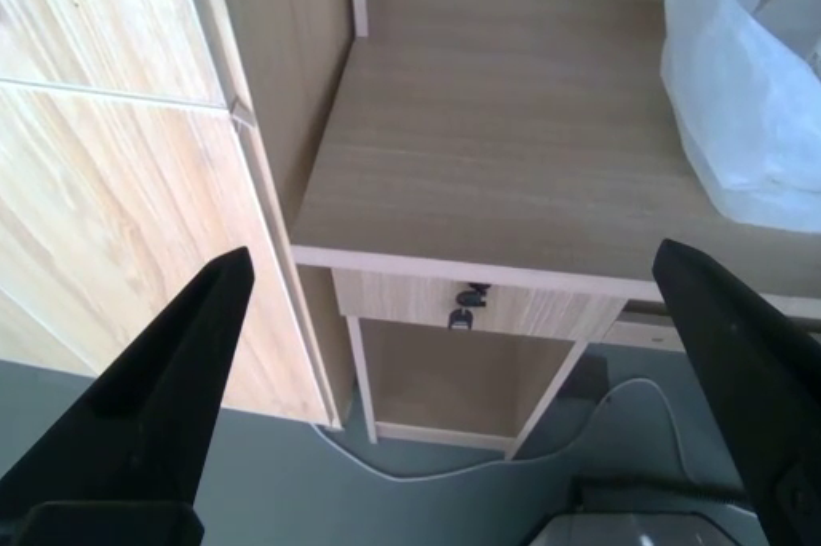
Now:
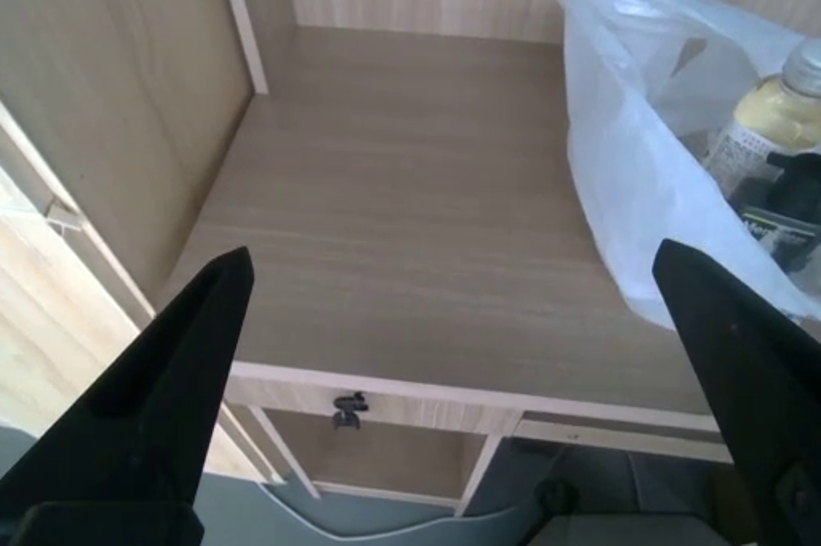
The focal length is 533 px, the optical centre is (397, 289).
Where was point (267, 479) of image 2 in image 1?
[330, 422]
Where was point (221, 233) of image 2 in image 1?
[346, 152]
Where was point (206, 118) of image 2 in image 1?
[324, 52]
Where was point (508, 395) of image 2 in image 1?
[619, 280]
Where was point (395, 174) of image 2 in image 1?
[494, 105]
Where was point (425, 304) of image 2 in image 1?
[538, 209]
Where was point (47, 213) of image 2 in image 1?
[232, 109]
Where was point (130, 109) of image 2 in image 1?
[284, 29]
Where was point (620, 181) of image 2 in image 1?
[727, 87]
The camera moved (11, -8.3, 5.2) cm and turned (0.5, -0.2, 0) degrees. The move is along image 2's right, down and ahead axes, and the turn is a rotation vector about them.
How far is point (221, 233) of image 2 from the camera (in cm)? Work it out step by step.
Match in image 1: (346, 152)
Lens distortion: small
With the camera's turn undone = (346, 152) rotated by (-0.5, 0.2, 0) degrees = (348, 157)
Parallax in x = 348 - 221 = 127 px
Pixels from centre = 348 - 397 = -49 px
Depth = (focal length * move right - pixels from centre * move ahead) / parallax = (533 * 11 - (-49) * 5.2) / 127 = (5863 - (-254.8)) / 127 = 6117.8 / 127 = 48.2 cm
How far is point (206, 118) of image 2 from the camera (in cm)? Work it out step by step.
Match in image 1: (324, 52)
Lens distortion: small
With the camera's turn undone = (324, 52) rotated by (-0.5, 0.2, 0) degrees = (326, 58)
Parallax in x = 326 - 206 = 120 px
Pixels from centre = 326 - 397 = -71 px
Depth = (focal length * move right - pixels from centre * move ahead) / parallax = (533 * 11 - (-71) * 5.2) / 120 = (5863 - (-369.2)) / 120 = 6232.2 / 120 = 51.9 cm
